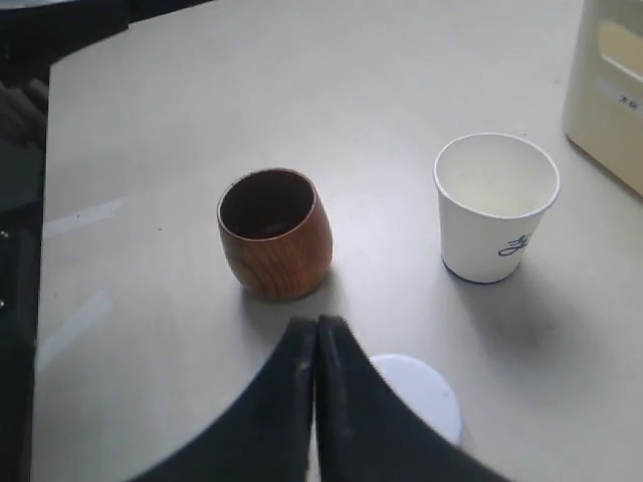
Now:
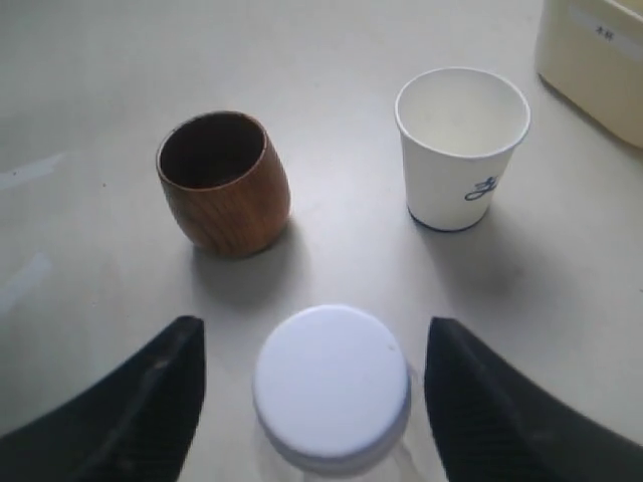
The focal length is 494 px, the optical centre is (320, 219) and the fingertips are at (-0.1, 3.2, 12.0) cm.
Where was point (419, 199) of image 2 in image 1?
[455, 253]
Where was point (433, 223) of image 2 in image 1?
[467, 275]
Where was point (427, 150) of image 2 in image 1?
[464, 209]
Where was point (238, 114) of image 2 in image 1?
[289, 172]
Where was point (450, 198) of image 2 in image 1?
[484, 253]
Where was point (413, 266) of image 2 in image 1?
[449, 316]
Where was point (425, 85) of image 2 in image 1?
[462, 150]
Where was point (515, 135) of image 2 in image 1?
[546, 198]
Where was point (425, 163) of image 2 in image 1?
[462, 221]
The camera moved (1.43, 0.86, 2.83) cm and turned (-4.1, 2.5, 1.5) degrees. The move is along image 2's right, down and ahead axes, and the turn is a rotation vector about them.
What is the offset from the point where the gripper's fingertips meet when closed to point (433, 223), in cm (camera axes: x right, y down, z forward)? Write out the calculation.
Same point in image 1: (467, 275)
Lens distortion: small
Without the rotation = (467, 275) rotated by (4.1, -2.5, -1.5) degrees = (444, 235)
Shift in y = 235 - 223 = 12 px
Pixels from centre = 235 - 219 = 16 px
Depth = (focal length * move down - pixels from centre * move ahead) / shift = (494 * 0.86 - 16 * 2.83) / 12 = (424.84 - 45.28) / 12 = 379.56 / 12 = 31.6 cm
Right of the camera = (x - centre x) * depth / focal length = (433 - 320) * 31.6 / 494 = 7.2 cm
Down from the camera = (y - centre y) * depth / focal length = (223 - 219) * 31.6 / 494 = 0.3 cm
From the fingertips = (right, down, depth) - fingertips = (7.2, 0.3, 31.6) - (-0.1, 3.2, 12.0) = (7.3, -2.9, 19.6) cm
Between the fingers? no
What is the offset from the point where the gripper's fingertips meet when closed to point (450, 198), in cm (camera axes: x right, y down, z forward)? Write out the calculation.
Same point in image 1: (484, 253)
Lens distortion: small
Without the rotation = (484, 253) rotated by (4.1, -2.5, -1.5) degrees = (460, 213)
Shift in y = 213 - 198 = 15 px
Pixels from centre = 213 - 219 = -6 px
Depth = (focal length * move down - pixels from centre * move ahead) / shift = (494 * 0.86 - (-6) * 2.83) / 15 = (424.84 - (-16.98)) / 15 = 441.82 / 15 = 29.5 cm
Right of the camera = (x - centre x) * depth / focal length = (450 - 320) * 29.5 / 494 = 7.8 cm
Down from the camera = (y - centre y) * depth / focal length = (198 - 219) * 29.5 / 494 = -1.3 cm
From the fingertips = (right, down, depth) - fingertips = (7.8, -1.3, 29.5) - (-0.1, 3.2, 12.0) = (7.9, -4.5, 17.5) cm
Between the fingers? no
